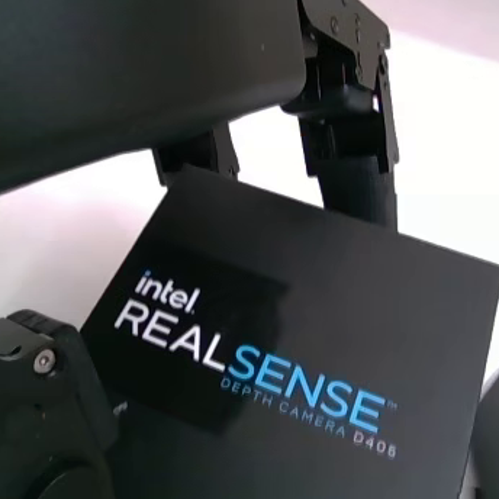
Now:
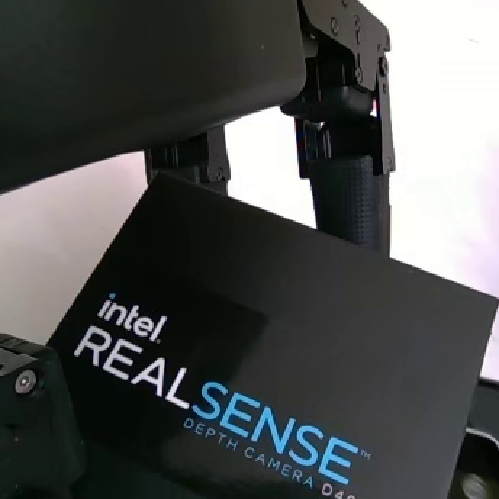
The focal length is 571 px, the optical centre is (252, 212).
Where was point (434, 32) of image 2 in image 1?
[476, 103]
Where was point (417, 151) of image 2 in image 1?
[490, 201]
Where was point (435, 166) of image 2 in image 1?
out of view
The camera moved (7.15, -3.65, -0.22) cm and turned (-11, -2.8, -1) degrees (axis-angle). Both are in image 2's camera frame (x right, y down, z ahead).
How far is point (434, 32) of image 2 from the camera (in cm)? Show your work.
Same point in image 1: (476, 103)
Lens distortion: small
With the camera's turn undone = (476, 103) rotated by (11, 2.8, 1) degrees = (526, -16)
Parallax in x = 526 - 434 = 92 px
Pixels from centre = 526 - 252 = 274 px
Depth = (focal length · move right - pixels from centre · move ahead) / parallax = (571 · 7.15 - 274 · (-0.22)) / 92 = (4082.65 - (-60.28)) / 92 = 4142.93 / 92 = 45.0 cm
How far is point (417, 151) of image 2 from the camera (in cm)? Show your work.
Same point in image 1: (490, 201)
Lens distortion: small
With the camera's turn undone = (490, 201) rotated by (11, 2.8, 1) degrees = (530, 93)
Parallax in x = 530 - 417 = 113 px
Pixels from centre = 530 - 252 = 278 px
Depth = (focal length · move right - pixels from centre · move ahead) / parallax = (571 · 7.15 - 278 · (-0.22)) / 113 = (4082.65 - (-61.16)) / 113 = 4143.81 / 113 = 36.7 cm
